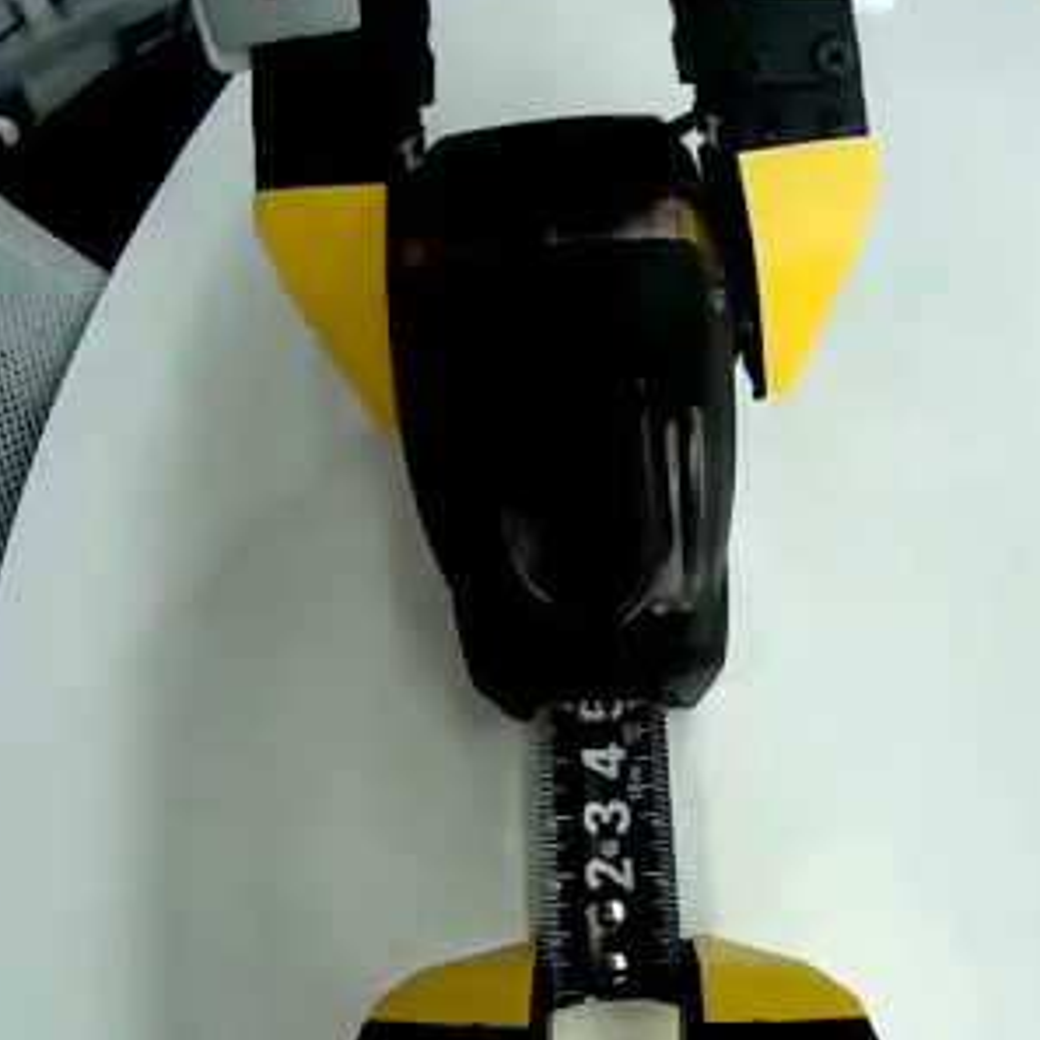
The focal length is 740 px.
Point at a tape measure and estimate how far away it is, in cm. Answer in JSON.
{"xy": [607, 908], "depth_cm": 11.5}
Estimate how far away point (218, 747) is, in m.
0.14
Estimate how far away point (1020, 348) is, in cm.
17.4
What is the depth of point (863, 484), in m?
0.16
